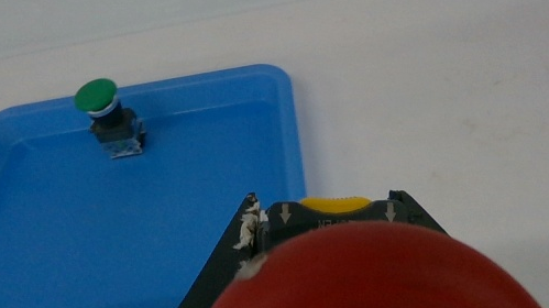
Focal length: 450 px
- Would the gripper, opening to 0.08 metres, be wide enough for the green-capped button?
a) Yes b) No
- a)
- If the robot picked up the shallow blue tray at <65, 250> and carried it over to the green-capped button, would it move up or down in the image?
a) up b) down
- a)
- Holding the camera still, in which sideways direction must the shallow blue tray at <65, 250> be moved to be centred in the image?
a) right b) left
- a)
